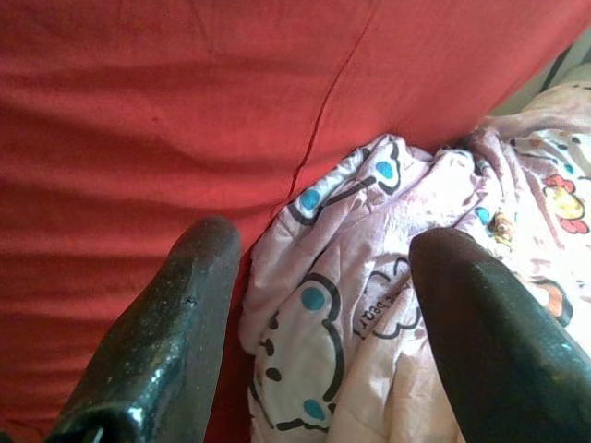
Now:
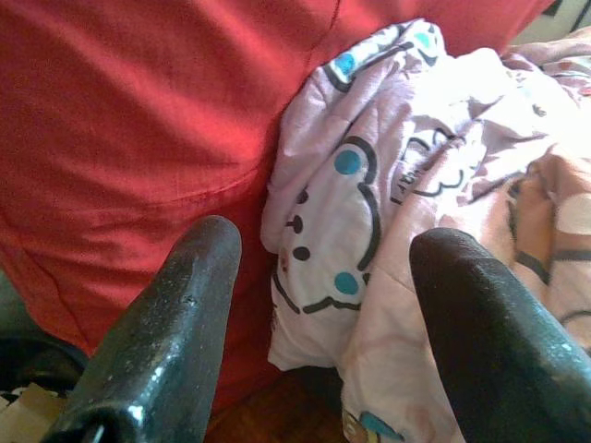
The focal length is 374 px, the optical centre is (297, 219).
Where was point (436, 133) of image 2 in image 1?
[397, 263]
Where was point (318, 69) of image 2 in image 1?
[283, 210]
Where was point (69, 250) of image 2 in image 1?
[50, 412]
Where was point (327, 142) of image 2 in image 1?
[294, 276]
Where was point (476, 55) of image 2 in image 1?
[441, 170]
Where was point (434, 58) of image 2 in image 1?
[396, 186]
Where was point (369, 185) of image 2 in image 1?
[333, 322]
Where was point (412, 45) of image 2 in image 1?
[373, 180]
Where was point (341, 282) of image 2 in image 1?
[309, 408]
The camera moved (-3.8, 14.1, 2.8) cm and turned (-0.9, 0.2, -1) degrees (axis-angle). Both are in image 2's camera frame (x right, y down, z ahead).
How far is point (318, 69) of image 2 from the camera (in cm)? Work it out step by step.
In image 1: (283, 210)
Lens distortion: small
Corrected for the turn = (283, 210) rotated by (0.9, -0.2, 1) degrees = (282, 204)
Shift in y = 204 − 69 = 135 px
Pixels from centre = 204 − 219 = -15 px
Depth = (focal length × move down − pixels from centre × move ahead) / shift = (374 × 14.1 − (-15) × 2.8) / 135 = (5273.4 − (-42)) / 135 = 5315.4 / 135 = 39.4 cm
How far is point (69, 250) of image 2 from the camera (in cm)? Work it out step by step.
In image 1: (50, 412)
Lens distortion: small
Corrected for the turn = (50, 412) rotated by (0.9, -0.2, 1) degrees = (47, 401)
Shift in y = 401 − 250 = 151 px
Pixels from centre = 401 − 219 = 182 px
Depth = (focal length × move down − pixels from centre × move ahead) / shift = (374 × 14.1 − 182 × 2.8) / 151 = (5273.4 − 509.6) / 151 = 4763.8 / 151 = 31.5 cm
